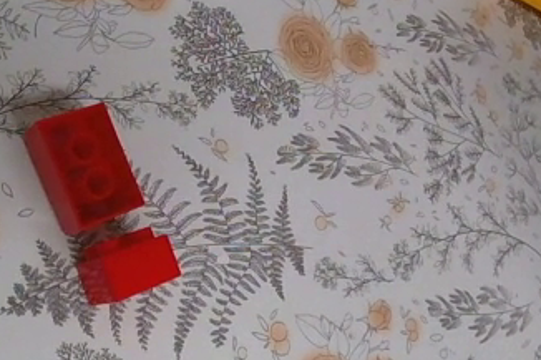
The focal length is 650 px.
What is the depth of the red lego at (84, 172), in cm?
26.9
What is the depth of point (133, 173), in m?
0.279
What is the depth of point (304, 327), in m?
0.342
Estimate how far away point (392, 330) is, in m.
0.377
